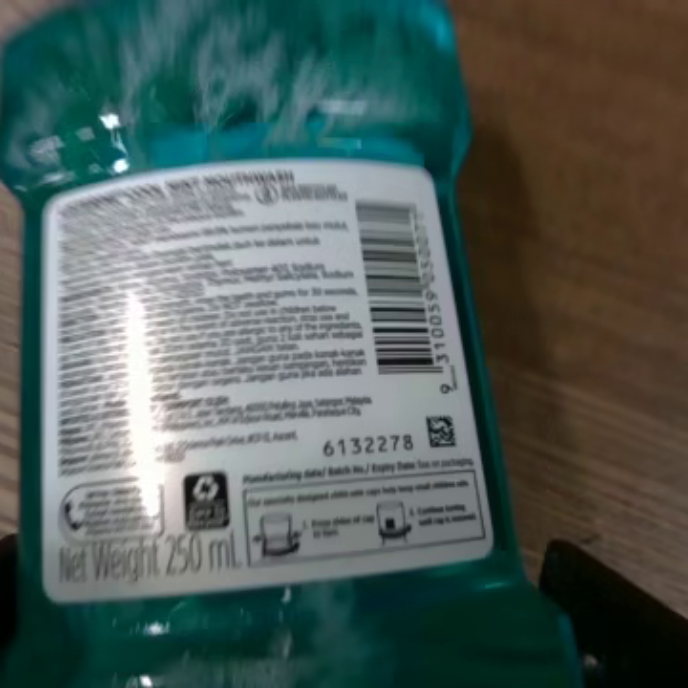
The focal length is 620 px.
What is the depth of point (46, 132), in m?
0.086
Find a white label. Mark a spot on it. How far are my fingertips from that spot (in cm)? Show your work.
Where the fingertips would meet: at (294, 570), depth ~ 9.5 cm
White label: at (260, 450), depth ~ 7.1 cm
Ahead = object depth - fingertip depth = 7.1 - 9.5 = -2.4 cm
Right of the fingertips ~ -0.4 cm
Down from the fingertips ~ -2.3 cm
Total distance = sqrt(ahead**2 + right**2 + down**2) = sqrt((-2.4)**2 + (-0.4)**2 + (-2.3)**2) = 3.3 cm
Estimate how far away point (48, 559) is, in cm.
7.2
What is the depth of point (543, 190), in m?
0.132
